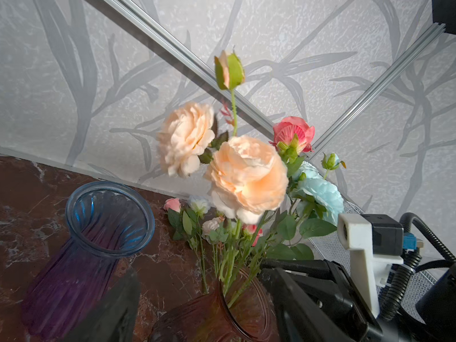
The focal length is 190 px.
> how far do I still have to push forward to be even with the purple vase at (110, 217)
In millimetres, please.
147 mm
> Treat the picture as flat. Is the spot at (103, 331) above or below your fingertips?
Below
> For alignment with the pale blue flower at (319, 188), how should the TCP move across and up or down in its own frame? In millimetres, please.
172 mm right and 65 mm down
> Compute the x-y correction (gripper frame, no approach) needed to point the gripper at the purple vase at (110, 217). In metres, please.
0.131 m left and 0.087 m down
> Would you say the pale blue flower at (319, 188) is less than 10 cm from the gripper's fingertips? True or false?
False
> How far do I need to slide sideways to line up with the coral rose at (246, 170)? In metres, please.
0.034 m right
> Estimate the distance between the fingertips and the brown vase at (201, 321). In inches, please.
9.6 in
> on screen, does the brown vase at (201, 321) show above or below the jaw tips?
Below
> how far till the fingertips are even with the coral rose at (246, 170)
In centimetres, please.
7.7 cm
